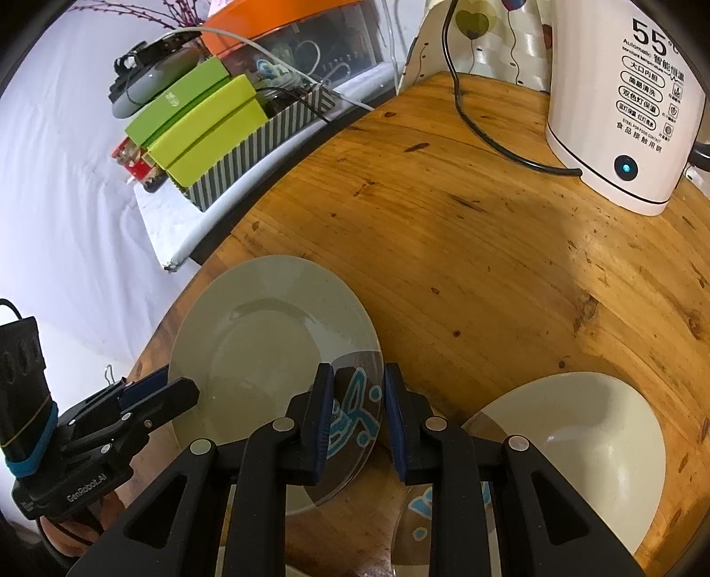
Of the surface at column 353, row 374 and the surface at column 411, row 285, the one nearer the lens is the surface at column 353, row 374.
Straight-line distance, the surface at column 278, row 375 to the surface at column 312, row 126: 31.7 centimeters.
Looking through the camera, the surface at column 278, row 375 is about 14.5 centimeters away.
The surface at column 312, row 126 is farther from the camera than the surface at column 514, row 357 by 18.5 centimeters.
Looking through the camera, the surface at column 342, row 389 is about 12.5 centimeters away.
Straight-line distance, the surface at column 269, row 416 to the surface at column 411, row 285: 11.2 centimeters.
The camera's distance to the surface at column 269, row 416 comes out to 14.1 centimeters.
